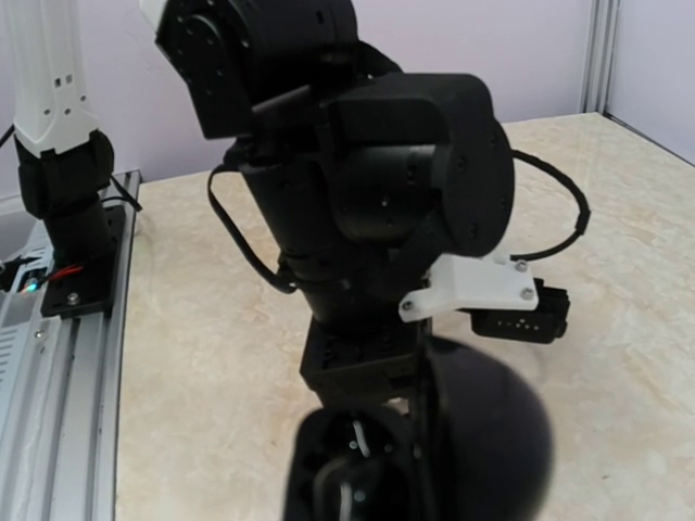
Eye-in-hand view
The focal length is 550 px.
<question>Tell me the distance from the viewpoint to the surface at (619,271).</question>
<answer>approx. 48.2 cm</answer>
<question>Estimate the distance from the camera to the surface at (369,112).</question>
<answer>approx. 20.8 cm</answer>
<question>Please tell me the depth of the surface at (653,91) as seen from the camera.</question>
<answer>approx. 75.1 cm</answer>
<question>So how far away from us is the surface at (91,361) in this picture?</question>
<answer>approx. 42.7 cm</answer>
<question>The surface at (248,202) — depth?</question>
<answer>approx. 64.1 cm</answer>
